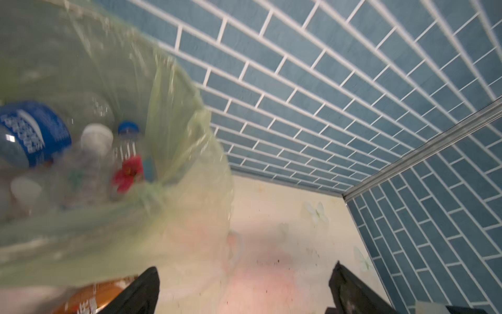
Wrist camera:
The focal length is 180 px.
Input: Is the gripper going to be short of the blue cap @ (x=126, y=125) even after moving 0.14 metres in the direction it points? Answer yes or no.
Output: yes
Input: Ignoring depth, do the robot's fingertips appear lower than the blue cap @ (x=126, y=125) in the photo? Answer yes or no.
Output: yes
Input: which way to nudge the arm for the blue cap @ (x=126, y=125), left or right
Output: left
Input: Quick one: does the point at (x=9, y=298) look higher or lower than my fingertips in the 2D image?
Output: lower
